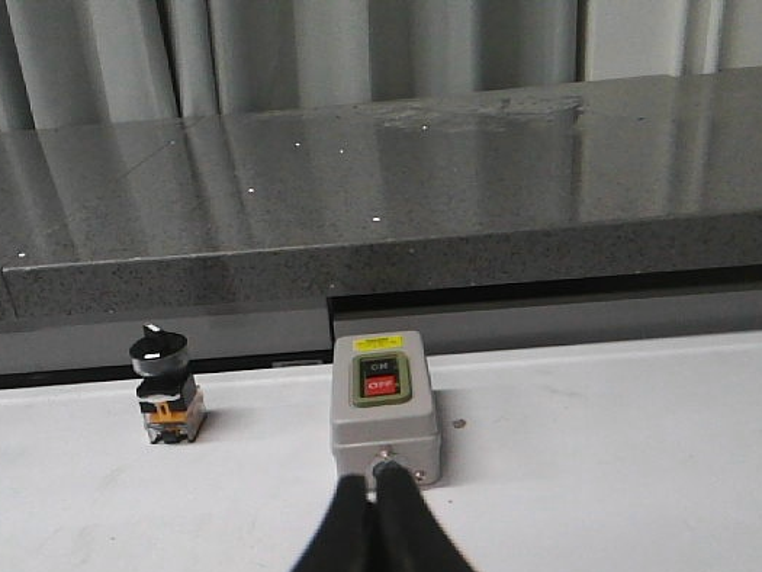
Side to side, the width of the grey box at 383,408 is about 5.8 cm.
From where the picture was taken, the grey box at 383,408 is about 38.6 cm away.
